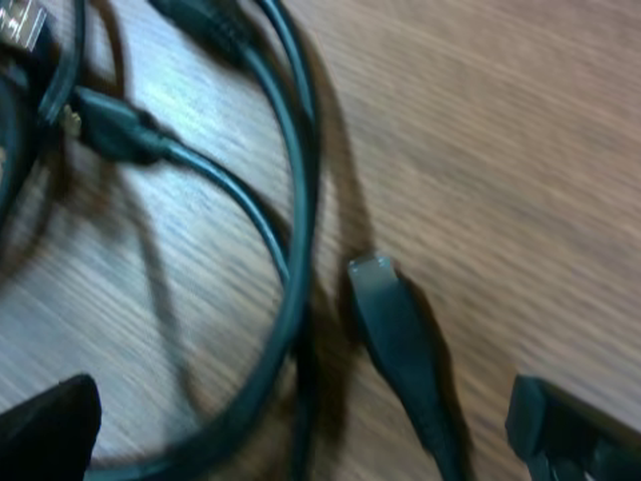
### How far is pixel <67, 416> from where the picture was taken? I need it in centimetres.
roughly 8.1cm

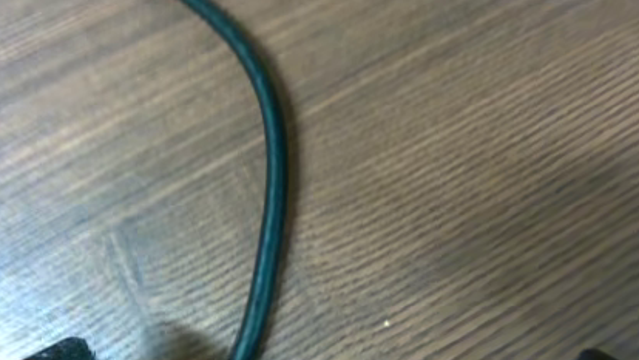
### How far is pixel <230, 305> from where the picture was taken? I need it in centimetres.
roughly 11.8cm

